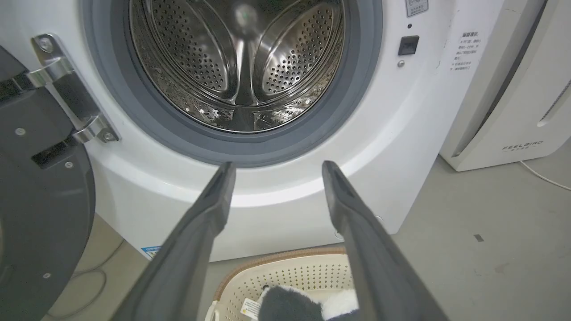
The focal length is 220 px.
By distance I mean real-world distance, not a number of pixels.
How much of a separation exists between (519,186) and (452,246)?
0.350 m

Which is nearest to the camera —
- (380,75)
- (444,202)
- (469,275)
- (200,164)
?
(380,75)

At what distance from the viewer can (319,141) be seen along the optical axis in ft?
1.136

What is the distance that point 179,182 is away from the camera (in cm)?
37.3

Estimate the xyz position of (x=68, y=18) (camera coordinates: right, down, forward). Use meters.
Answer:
(-0.221, -0.142, 0.212)

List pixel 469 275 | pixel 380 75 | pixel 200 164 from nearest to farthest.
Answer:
pixel 380 75 < pixel 200 164 < pixel 469 275

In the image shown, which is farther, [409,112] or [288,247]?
[288,247]

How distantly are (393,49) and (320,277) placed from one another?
435mm

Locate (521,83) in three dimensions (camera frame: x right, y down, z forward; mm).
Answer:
(561, -169, 473)

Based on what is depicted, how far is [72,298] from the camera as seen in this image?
526 mm

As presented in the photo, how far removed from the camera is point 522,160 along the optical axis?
68.8cm

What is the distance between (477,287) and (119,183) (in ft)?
2.440

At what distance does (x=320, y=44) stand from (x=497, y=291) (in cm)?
72.8

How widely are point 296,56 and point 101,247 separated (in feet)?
2.607

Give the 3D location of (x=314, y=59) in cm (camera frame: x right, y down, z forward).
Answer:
(9.5, -27.7, 62.3)

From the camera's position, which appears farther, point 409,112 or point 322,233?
point 322,233

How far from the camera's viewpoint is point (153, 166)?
34.7 centimetres

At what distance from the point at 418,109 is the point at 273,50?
0.437m

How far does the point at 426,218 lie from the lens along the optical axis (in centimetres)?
59.7

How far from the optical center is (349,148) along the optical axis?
14.36 inches

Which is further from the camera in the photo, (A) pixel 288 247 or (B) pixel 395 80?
(A) pixel 288 247

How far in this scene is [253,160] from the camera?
14.22 inches

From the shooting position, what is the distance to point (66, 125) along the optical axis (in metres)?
0.244
